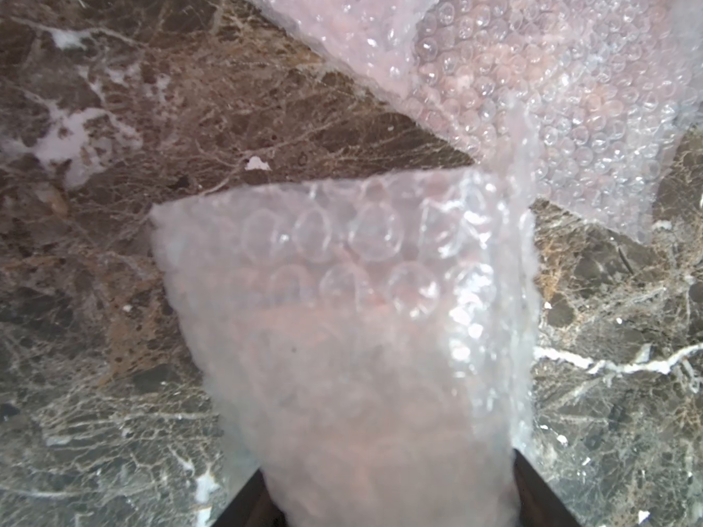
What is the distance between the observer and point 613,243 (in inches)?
6.76

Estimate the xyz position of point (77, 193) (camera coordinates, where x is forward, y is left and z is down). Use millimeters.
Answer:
(140, 97, -24)

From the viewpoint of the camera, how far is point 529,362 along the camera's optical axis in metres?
0.16

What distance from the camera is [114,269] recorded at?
14.1 cm

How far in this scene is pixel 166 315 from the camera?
14.4cm

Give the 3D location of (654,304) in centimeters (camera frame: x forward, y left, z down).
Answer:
(17.6, -16.8, 2.1)

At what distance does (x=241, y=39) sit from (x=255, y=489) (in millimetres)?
149

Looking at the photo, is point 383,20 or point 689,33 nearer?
point 383,20

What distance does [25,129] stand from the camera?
0.453ft

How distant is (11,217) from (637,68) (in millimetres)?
284

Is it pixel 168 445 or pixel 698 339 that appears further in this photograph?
pixel 698 339

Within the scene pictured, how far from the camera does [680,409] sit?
7.00 inches

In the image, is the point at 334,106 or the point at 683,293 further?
the point at 683,293

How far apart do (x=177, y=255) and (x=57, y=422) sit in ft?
0.23

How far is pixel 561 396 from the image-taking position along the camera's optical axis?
0.17 m

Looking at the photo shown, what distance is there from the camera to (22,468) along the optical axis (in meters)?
0.14

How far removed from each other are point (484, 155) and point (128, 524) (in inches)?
7.92

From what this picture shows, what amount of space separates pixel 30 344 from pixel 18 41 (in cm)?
9.9

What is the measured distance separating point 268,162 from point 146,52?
5.7cm

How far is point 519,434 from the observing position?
0.535ft

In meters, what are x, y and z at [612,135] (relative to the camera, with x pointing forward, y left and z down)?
(0.169, -0.137, -0.063)
